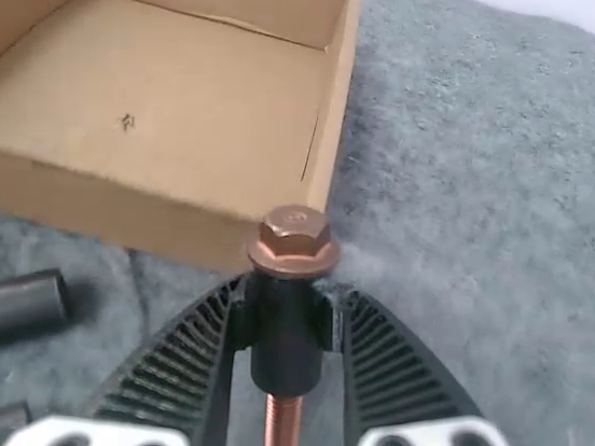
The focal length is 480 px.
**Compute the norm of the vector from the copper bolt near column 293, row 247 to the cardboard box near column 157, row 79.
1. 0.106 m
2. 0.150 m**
2

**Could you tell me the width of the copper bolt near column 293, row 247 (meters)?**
0.020 m

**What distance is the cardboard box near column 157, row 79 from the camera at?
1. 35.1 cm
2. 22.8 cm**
2

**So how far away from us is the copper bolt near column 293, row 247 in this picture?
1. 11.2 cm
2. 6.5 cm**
1

